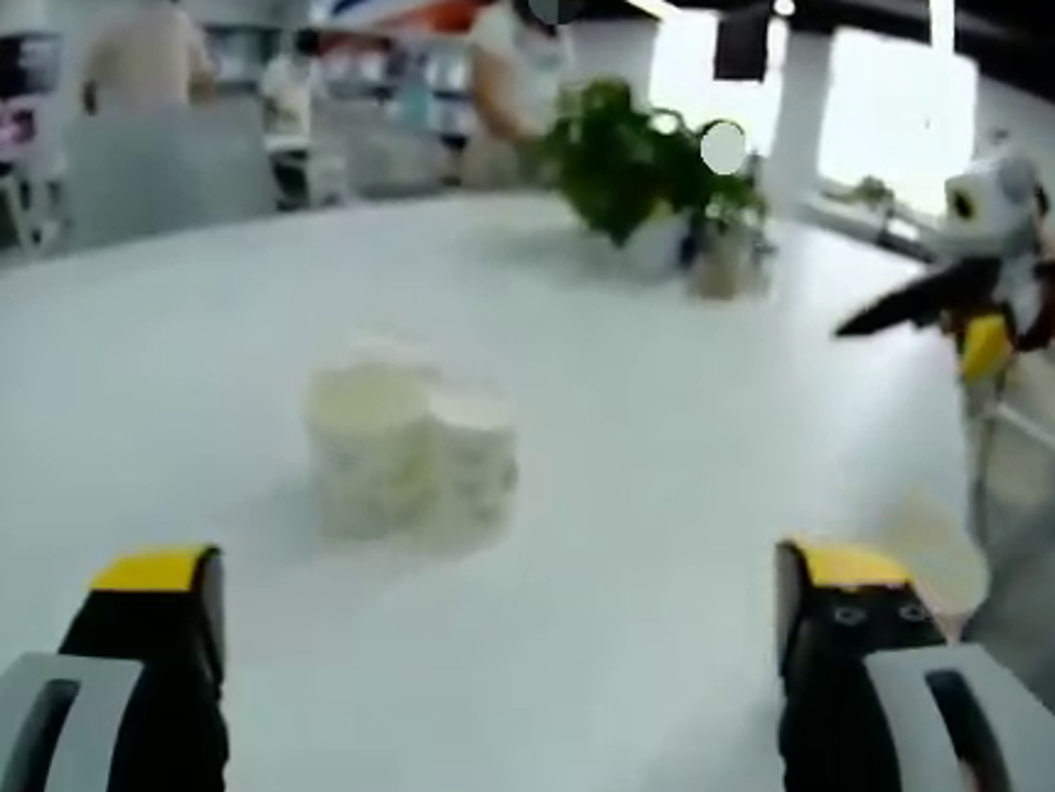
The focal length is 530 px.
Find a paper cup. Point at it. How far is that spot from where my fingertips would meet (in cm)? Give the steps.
Where the fingertips would meet: at (476, 528), depth: about 12.4 cm
Paper cup: at (365, 409), depth: about 27.9 cm
Forward = object depth - fingertip depth = 27.9 - 12.4 = 15.5 cm
Right of the fingertips: about -6.4 cm
Down from the fingertips: about -0.5 cm
Total distance = sqrt(forward^2 + right^2 + down^2) = sqrt(15.5^2 + (-6.4)^2 + (-0.5)^2) = 16.8 cm
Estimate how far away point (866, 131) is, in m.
3.948
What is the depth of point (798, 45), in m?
4.258
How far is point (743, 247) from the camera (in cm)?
73.7
